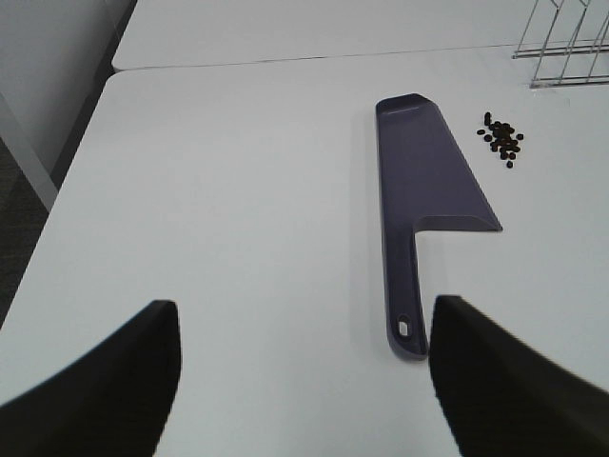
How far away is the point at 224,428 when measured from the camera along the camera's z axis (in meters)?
0.339

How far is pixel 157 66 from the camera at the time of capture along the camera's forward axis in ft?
2.124

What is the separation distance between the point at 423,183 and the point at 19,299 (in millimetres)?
389

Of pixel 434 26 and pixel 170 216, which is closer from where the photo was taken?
pixel 170 216

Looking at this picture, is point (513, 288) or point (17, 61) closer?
point (513, 288)

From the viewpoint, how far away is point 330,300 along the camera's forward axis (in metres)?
0.401

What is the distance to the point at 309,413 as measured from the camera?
0.342 m

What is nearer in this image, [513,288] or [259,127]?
[513,288]

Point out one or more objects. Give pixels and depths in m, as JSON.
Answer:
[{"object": "beans", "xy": [502, 140], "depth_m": 0.507}]

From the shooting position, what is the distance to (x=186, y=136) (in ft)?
1.801

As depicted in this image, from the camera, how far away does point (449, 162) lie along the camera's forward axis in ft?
1.589

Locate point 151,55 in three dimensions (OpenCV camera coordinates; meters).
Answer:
(-0.212, -0.213, 0.664)

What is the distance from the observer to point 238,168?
1.672 feet

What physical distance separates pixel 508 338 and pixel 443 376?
22 millimetres

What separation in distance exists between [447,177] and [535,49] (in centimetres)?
27.9

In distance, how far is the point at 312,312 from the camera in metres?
0.394

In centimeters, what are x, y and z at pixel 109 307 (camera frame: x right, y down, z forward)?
(-16.7, 8.7, 40.8)

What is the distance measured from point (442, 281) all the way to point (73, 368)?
0.361 meters
